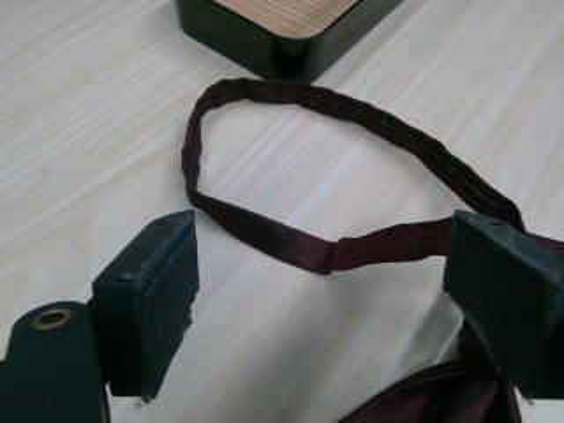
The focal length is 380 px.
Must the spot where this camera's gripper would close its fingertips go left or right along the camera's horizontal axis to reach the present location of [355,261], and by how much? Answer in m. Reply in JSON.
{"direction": "right", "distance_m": 0.018}

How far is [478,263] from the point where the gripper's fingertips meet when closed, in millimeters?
43

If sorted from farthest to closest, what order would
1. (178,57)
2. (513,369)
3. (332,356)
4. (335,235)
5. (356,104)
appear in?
1. (178,57)
2. (356,104)
3. (335,235)
4. (332,356)
5. (513,369)

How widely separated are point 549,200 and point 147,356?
0.626 feet

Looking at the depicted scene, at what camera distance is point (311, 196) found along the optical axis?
0.570 feet

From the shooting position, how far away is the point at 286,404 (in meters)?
0.131

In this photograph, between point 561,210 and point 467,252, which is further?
point 561,210

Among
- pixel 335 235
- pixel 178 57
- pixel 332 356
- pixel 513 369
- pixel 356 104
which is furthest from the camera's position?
pixel 178 57

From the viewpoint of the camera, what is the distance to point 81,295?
0.146 m

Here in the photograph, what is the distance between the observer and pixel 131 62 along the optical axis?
210mm

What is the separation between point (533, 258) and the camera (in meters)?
0.072

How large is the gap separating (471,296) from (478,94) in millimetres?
167

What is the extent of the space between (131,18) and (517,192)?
0.235m

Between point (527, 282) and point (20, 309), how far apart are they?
162mm

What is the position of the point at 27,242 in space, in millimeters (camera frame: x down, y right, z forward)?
(13, -103, 156)

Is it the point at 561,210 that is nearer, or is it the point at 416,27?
the point at 561,210

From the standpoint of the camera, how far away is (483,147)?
194 mm

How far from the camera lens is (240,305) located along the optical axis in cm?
14.7

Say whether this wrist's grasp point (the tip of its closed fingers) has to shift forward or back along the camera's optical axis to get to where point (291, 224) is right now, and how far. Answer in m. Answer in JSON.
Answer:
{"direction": "forward", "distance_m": 0.053}

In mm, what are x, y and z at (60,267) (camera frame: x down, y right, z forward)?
(22, -87, 152)

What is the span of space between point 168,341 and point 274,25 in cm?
19.5

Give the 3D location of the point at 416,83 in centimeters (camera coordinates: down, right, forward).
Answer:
(-7.2, 7.6, 21.5)

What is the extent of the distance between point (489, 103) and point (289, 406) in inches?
7.40

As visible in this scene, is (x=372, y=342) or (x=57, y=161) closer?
(x=372, y=342)

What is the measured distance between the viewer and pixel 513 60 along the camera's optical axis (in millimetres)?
230

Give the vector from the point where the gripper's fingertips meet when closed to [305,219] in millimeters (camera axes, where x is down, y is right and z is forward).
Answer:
(-4, -1, 54)

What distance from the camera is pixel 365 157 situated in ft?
0.612
